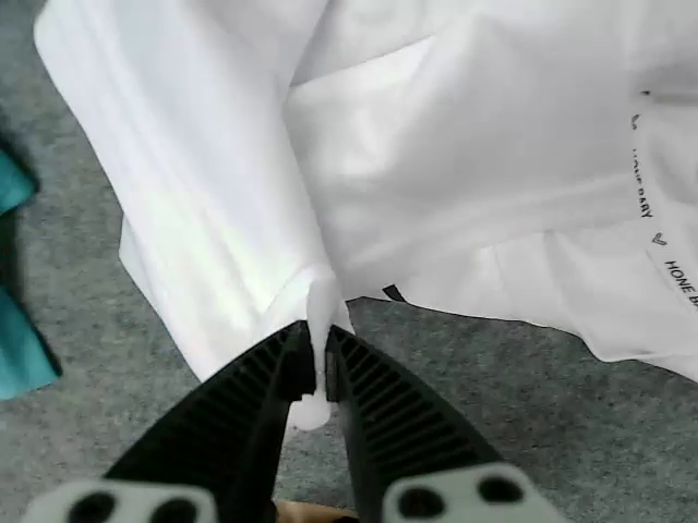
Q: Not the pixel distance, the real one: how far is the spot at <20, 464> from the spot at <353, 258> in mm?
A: about 215mm
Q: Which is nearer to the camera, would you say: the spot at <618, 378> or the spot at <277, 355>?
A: the spot at <277, 355>
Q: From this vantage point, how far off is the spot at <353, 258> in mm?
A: about 176mm
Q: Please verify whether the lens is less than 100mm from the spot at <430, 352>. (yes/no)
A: no
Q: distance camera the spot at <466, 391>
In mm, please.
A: about 228mm
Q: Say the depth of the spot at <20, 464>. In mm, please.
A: about 255mm
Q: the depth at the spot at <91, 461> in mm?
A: about 253mm
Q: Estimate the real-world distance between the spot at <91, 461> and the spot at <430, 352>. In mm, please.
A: about 180mm
